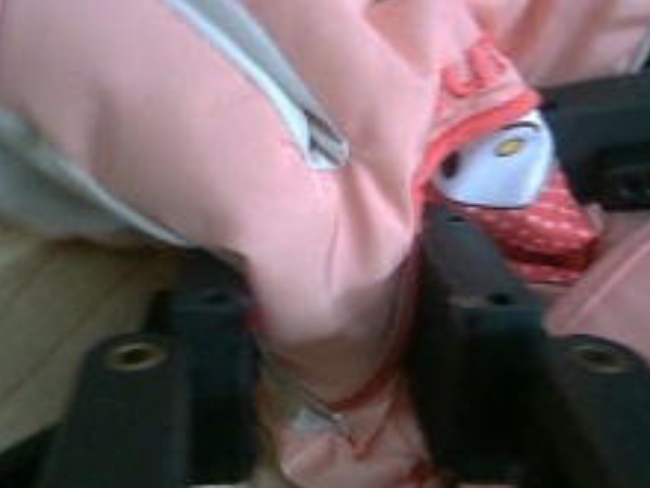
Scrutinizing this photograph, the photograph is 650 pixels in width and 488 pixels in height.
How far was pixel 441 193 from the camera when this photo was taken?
9.5 centimetres

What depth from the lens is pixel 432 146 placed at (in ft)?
0.30

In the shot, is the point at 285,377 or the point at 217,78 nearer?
the point at 217,78

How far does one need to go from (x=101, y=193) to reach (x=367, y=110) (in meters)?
0.03

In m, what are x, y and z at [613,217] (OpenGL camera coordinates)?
(0.041, 0.004, -0.095)

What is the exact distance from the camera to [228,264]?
0.08 metres

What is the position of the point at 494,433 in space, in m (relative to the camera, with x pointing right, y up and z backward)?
(0.020, -0.022, -0.077)

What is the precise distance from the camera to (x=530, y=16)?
0.11m

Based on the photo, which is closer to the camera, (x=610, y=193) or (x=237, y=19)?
(x=237, y=19)

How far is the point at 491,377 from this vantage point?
0.07m

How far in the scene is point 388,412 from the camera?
9.2 centimetres

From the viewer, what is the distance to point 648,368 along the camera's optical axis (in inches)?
2.70

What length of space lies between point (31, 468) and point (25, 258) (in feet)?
0.15

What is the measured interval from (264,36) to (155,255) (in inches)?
1.82

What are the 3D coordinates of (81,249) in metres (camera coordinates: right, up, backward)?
(-0.041, -0.001, -0.104)

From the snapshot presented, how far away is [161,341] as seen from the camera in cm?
7.0

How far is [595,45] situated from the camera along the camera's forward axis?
0.12m

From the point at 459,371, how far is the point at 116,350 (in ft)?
0.12
